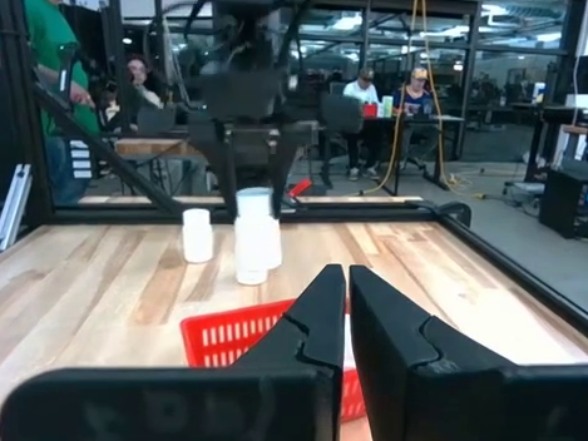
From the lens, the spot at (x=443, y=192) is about 379.8cm away.
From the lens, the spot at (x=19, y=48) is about 64.1cm away.
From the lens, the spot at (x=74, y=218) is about 73.0cm away.
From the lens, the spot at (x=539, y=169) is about 361.9cm away.
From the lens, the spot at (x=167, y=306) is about 47.2cm away.
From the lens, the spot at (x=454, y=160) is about 454.5cm away.
